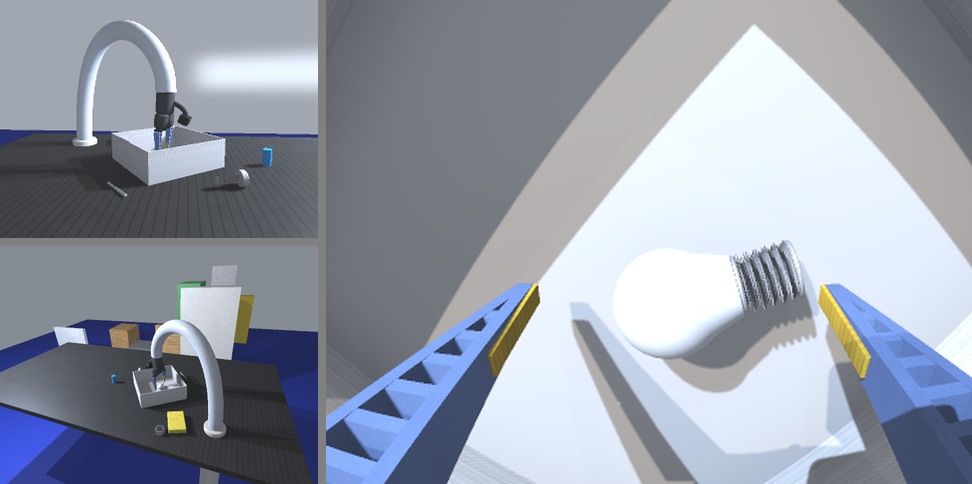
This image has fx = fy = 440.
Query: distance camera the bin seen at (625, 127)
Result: 0.115 metres.
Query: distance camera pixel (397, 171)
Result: 0.122 metres.
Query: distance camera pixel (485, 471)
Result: 0.167 metres.
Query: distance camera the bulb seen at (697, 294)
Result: 0.105 metres.
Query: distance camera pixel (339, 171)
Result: 0.123 metres.
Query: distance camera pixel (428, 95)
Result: 0.113 metres.
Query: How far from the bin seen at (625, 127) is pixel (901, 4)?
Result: 0.088 metres.
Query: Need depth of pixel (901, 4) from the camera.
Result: 0.096 metres.
